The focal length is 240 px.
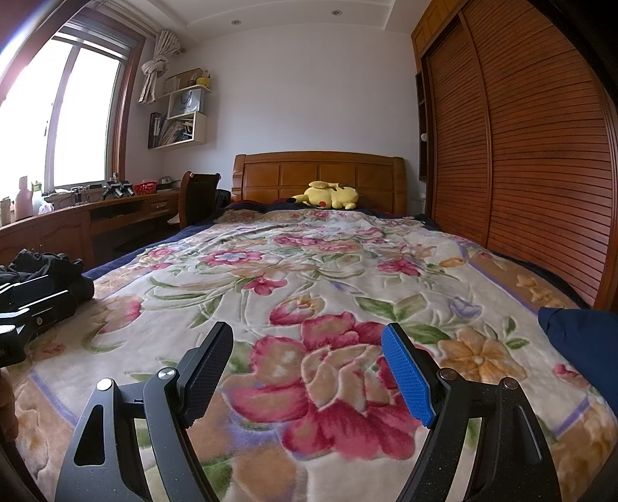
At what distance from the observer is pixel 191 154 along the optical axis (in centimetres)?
178.9

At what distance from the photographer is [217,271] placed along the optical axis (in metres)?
0.514

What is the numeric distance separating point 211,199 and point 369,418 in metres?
1.571

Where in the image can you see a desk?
[77, 224]

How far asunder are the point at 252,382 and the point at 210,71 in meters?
2.453

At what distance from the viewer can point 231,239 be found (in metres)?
0.850

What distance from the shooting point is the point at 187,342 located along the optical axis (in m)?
0.262

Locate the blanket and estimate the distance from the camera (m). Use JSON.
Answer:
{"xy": [309, 270], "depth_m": 0.532}

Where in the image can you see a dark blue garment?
(583,340)

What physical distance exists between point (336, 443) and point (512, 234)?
0.962 metres

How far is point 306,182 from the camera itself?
5.444 feet

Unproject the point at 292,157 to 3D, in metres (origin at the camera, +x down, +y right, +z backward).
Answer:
(-0.791, -0.105, -1.660)

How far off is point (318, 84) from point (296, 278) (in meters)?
1.796

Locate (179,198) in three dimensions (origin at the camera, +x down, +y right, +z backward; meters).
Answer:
(-0.356, -0.685, -1.134)

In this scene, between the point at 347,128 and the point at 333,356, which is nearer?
the point at 333,356

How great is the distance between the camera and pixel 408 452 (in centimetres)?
13.0

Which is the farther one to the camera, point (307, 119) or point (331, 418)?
point (307, 119)

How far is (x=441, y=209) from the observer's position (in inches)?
52.22

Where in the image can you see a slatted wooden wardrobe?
(522,155)

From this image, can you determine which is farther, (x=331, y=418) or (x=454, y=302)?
(x=454, y=302)

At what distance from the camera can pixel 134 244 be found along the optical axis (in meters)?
1.163
